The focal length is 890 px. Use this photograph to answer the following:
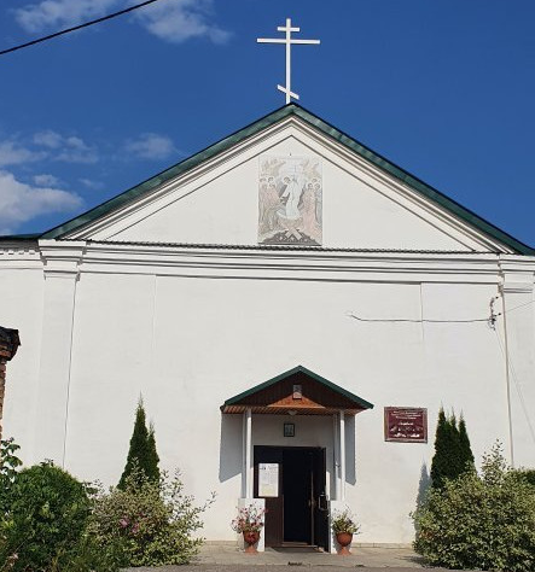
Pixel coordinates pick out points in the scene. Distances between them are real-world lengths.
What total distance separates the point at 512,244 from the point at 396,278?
2.92 meters

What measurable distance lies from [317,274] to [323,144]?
326 centimetres

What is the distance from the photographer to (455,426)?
66.2 feet

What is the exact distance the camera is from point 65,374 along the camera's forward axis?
19937 mm

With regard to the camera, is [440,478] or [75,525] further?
[440,478]

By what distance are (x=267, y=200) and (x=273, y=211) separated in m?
0.31

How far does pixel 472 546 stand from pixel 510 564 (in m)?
0.71

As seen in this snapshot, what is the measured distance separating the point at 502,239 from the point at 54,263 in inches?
419

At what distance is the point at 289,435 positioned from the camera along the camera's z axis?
804 inches

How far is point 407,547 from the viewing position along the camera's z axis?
19745mm

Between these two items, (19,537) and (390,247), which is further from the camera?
(390,247)

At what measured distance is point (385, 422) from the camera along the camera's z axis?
802 inches

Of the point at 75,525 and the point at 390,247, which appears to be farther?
the point at 390,247

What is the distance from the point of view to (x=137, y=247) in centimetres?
2093

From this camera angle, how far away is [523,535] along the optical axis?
1592 cm

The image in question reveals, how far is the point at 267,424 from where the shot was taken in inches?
804

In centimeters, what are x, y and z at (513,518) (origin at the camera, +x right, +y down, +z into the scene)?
(443, 418, 1608)

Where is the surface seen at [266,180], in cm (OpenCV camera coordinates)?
(-3, -254, 2153)

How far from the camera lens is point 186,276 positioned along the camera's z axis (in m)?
20.9

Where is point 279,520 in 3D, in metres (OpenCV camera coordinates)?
(0.27, 5.25, 19.81)

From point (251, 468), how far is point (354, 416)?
8.66 feet
